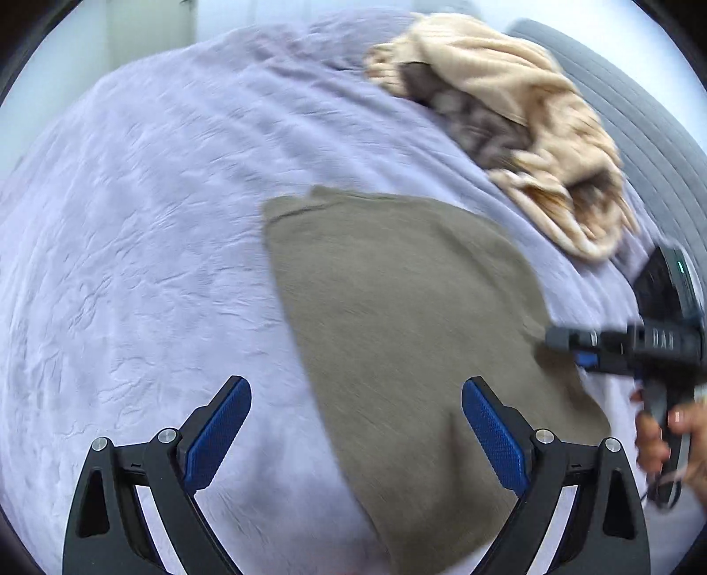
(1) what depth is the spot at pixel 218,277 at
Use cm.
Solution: Approx. 19.2 cm.
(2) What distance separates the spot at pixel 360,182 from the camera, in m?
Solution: Approx. 0.265 m.
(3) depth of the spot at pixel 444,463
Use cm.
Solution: Approx. 15.8 cm.
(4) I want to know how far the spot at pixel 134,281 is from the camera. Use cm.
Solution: Approx. 17.1 cm.
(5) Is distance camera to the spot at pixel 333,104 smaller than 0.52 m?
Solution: Yes.
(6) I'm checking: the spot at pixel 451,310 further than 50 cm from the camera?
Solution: No.
